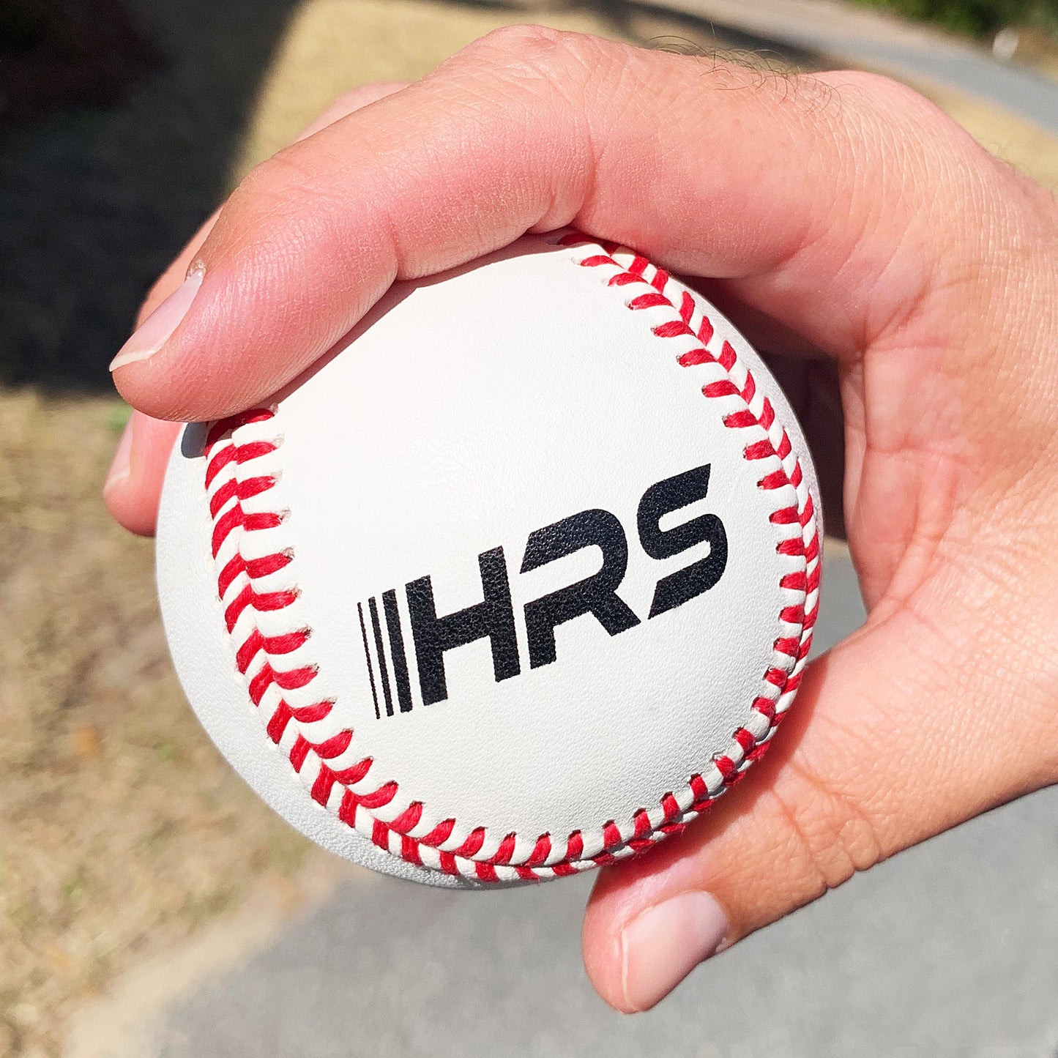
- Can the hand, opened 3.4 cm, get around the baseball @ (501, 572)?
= no
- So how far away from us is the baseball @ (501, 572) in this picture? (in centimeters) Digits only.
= 16.7
